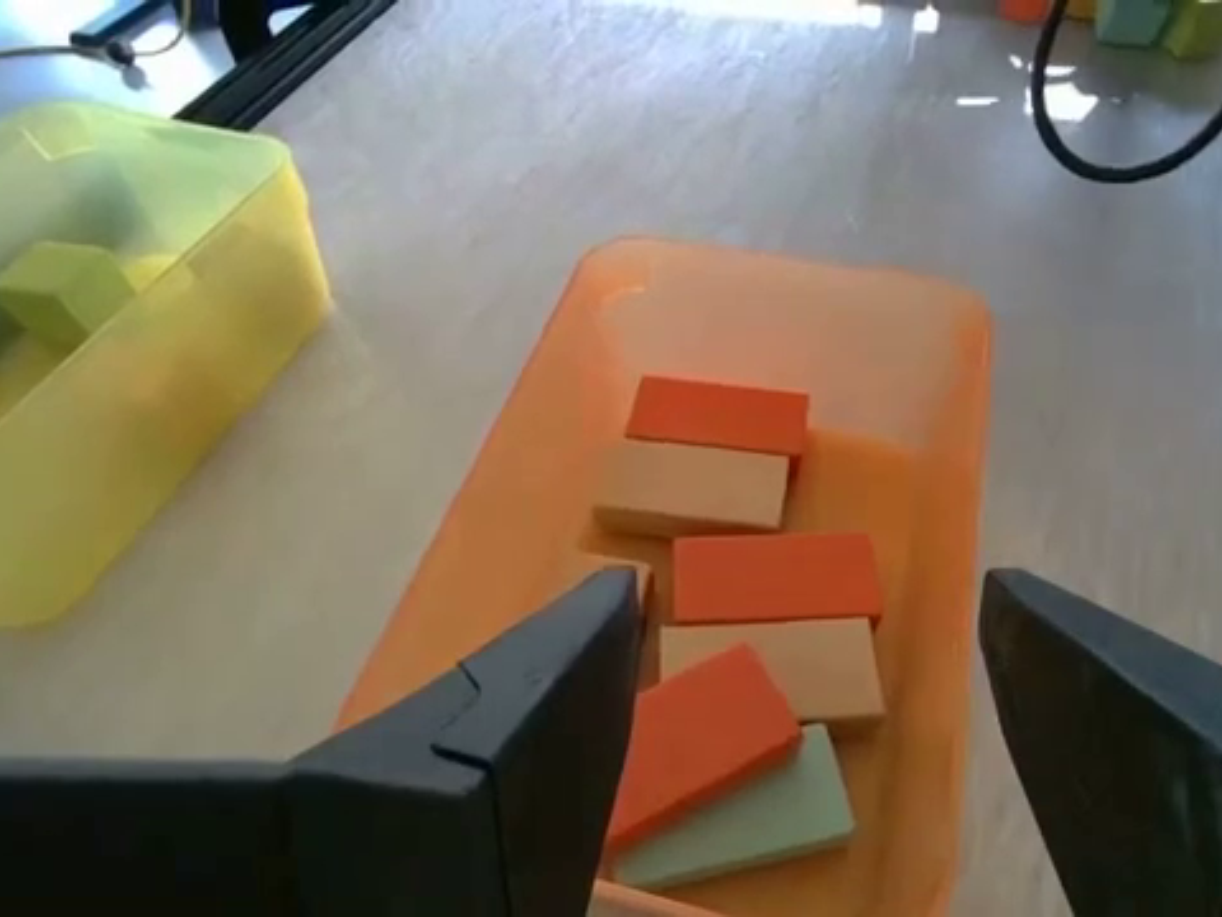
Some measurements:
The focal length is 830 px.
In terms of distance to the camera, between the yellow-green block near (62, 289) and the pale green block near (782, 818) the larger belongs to the yellow-green block.
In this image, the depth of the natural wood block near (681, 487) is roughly 26 centimeters.
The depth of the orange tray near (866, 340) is 27 centimeters.
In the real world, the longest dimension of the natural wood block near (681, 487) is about 6 centimeters.
